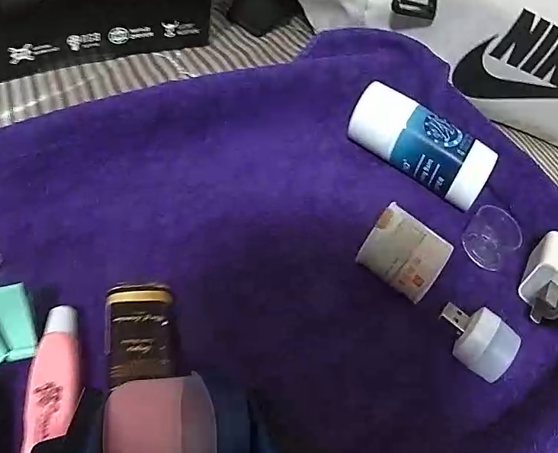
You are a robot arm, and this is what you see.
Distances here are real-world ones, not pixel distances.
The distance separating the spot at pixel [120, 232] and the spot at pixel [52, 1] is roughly 6.3 inches.
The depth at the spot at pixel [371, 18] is 10.7 inches.
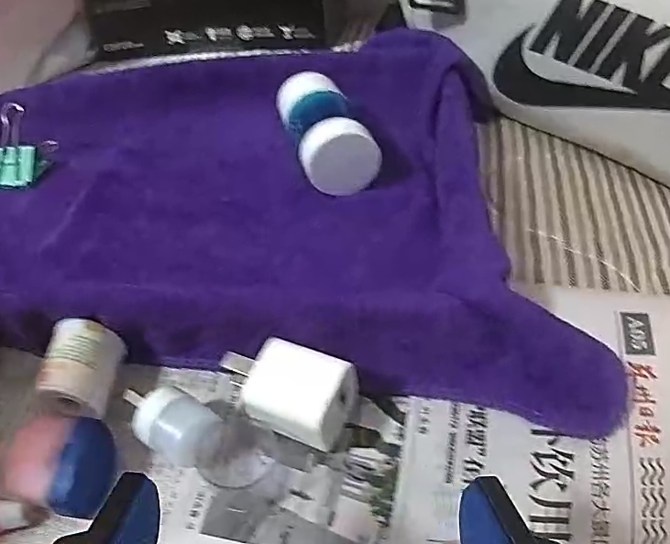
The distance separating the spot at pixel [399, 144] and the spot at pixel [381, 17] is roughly 7.8 inches.
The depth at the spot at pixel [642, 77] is 9.7 inches.
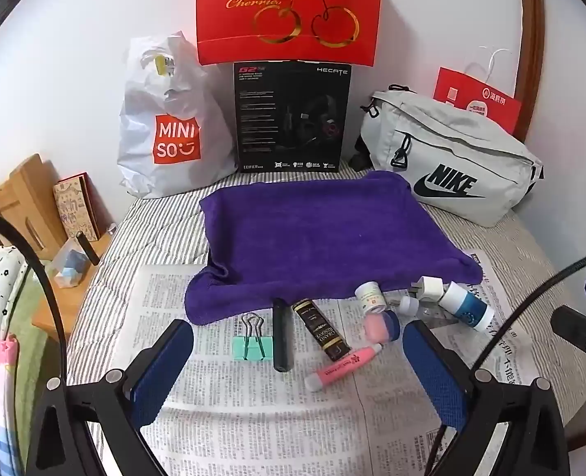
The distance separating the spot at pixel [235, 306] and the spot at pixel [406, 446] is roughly 9.3 inches.
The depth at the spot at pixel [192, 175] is 16.8 inches.
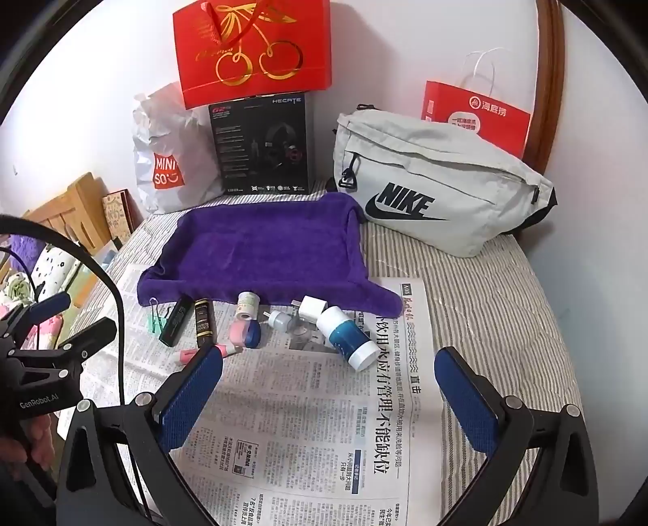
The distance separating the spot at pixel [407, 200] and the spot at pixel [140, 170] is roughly 23.5 inches.
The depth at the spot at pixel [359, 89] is 17.0 inches.
